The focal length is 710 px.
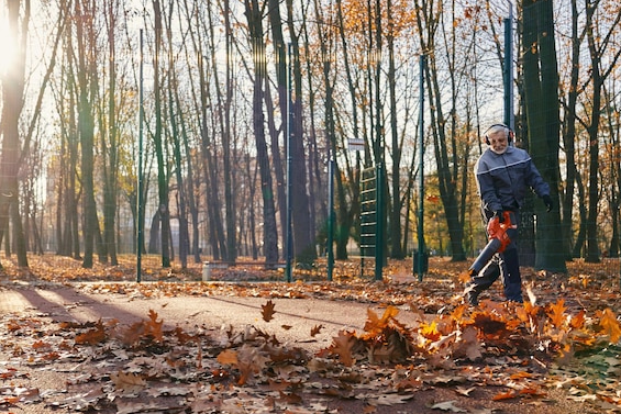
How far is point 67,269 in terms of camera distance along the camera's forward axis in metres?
20.3

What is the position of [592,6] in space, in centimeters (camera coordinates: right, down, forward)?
(788, -561, 1990)

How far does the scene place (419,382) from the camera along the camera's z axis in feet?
12.0

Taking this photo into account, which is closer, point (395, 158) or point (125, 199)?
point (395, 158)

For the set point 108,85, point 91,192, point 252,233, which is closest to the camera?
point 91,192

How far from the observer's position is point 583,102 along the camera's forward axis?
27152 mm

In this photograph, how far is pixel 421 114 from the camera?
1243 centimetres

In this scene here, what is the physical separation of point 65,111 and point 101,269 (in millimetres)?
12915

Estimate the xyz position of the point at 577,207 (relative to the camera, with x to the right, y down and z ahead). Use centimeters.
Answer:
(1015, 0, 2701)

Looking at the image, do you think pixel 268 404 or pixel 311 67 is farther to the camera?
pixel 311 67

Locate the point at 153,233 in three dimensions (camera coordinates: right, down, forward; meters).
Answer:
(-11.16, 1.87, 49.98)

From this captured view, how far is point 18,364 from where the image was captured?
4684 mm

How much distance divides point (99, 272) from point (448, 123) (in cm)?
1460

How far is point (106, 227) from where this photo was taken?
59.2ft

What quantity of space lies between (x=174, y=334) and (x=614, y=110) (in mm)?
23252

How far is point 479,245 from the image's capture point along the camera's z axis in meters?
24.8

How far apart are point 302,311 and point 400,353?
3.24 metres

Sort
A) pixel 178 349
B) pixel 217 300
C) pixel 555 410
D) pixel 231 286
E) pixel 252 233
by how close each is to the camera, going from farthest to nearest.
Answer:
pixel 252 233 → pixel 231 286 → pixel 217 300 → pixel 178 349 → pixel 555 410

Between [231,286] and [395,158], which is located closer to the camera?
[231,286]

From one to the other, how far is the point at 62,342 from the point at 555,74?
10598 millimetres

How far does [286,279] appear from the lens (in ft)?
42.8

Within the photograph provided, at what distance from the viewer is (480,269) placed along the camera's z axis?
7.06 m

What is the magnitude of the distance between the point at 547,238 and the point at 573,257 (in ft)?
25.2
